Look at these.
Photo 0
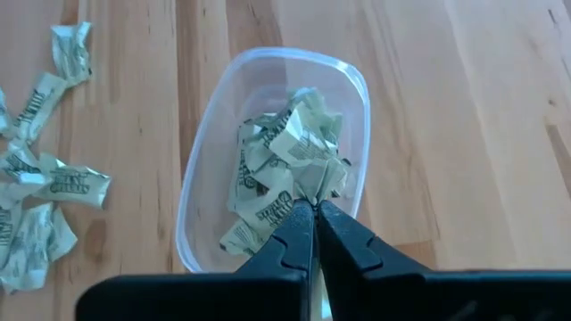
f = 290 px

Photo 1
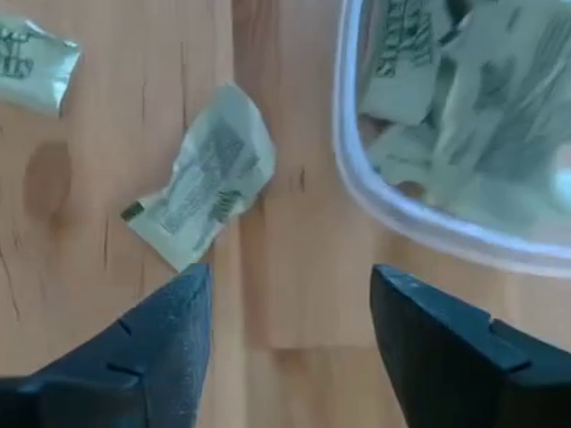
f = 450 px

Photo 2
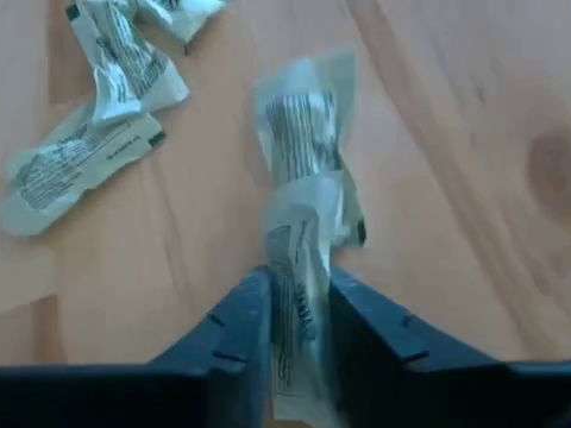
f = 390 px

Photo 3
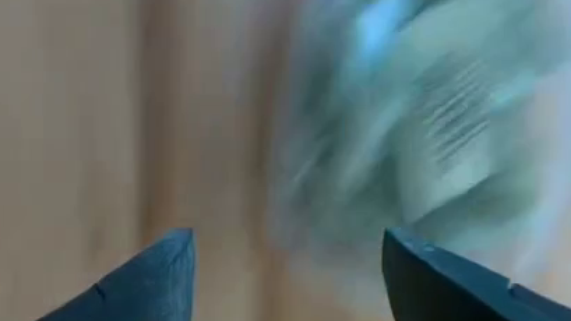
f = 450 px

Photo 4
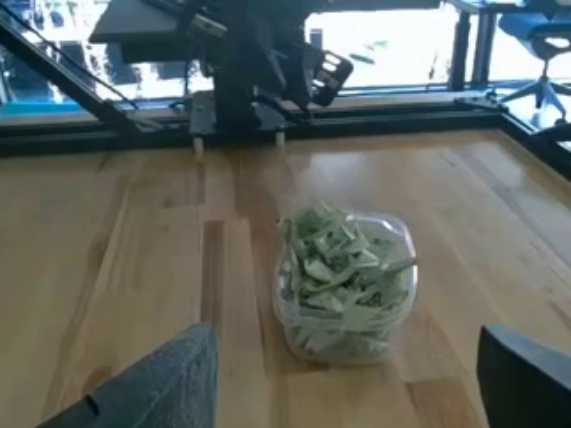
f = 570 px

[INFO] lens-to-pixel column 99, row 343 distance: 15.9 inches
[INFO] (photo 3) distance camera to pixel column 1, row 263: 6.3 inches
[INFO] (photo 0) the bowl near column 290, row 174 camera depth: 6.9 inches
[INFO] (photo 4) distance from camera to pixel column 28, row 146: 29.2 inches
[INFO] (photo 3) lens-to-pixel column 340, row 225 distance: 7.3 inches
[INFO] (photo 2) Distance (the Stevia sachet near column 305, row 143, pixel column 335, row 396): 2.3 inches
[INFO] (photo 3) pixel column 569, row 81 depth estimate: 8.3 inches
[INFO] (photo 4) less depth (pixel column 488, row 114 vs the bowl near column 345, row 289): the bowl near column 345, row 289
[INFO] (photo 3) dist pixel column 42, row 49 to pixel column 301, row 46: 3.9 inches
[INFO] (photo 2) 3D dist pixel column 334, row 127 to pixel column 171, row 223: 1.9 inches
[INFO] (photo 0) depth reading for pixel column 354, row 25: 9.1 inches
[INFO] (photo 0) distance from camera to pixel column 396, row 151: 8.2 inches
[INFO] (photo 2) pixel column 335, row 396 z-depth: 3.4 inches
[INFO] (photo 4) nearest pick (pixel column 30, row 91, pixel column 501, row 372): pixel column 501, row 372
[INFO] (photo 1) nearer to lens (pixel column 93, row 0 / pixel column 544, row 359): pixel column 544, row 359
